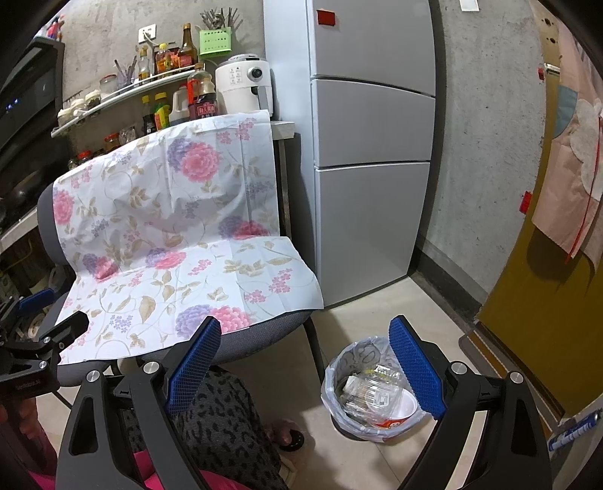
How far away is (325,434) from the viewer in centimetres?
56.7

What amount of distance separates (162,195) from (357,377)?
738 millimetres

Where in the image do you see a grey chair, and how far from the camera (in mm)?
(256,339), 372 mm

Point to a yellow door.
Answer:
[545,301]

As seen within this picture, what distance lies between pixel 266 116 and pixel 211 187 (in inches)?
9.89

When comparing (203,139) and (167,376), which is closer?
(167,376)

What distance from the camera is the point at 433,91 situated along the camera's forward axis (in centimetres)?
58.4

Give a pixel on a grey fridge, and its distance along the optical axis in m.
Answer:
[373,151], 0.649 m

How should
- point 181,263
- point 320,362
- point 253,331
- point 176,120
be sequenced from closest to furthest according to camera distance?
point 253,331, point 320,362, point 181,263, point 176,120

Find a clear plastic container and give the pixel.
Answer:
[373, 392]

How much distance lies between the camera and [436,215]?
0.921 m

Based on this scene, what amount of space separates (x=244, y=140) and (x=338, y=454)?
3.121ft

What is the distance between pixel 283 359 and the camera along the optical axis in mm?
797

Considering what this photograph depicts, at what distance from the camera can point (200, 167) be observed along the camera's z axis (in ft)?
1.793

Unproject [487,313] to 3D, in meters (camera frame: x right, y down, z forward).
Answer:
(0.734, 0.226, 0.692)

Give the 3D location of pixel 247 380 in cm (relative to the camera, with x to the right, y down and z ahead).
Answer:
(-20.0, 44.0, 73.0)

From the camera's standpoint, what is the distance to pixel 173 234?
596 millimetres

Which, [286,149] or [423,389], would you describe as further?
[286,149]

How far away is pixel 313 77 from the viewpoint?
0.479 meters

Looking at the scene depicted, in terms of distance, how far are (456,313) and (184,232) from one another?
114.7 centimetres

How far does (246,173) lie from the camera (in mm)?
583

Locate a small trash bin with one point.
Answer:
[340, 380]
